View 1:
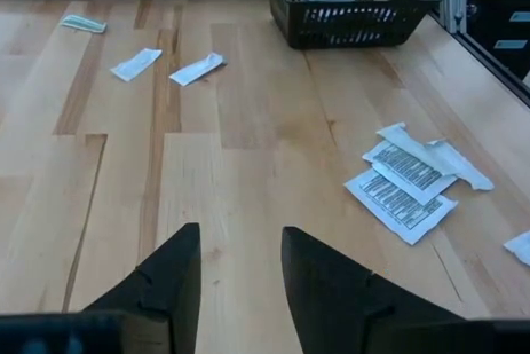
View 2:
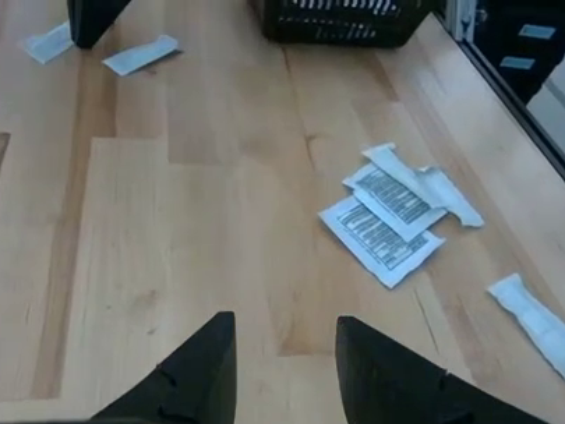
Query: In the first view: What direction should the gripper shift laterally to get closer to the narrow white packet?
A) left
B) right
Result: A
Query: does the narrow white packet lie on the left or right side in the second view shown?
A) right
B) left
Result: A
